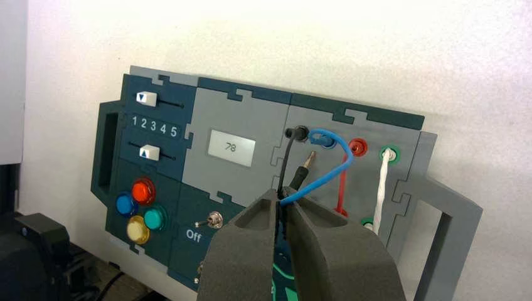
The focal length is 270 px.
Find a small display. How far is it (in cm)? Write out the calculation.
Position in the image: (231, 147)
Edges: (228, 160), (234, 135)
Apparent size = √((234 − 228)² + (160 − 135)²) = 26 px
True size ≈ 2.4 cm
Distance from the camera = focal length × true size ÷ apparent size = 270 × 2.4 ÷ 26 = 24.9 cm
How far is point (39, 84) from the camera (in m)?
0.533
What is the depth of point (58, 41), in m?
0.499
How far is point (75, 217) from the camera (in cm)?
50.4
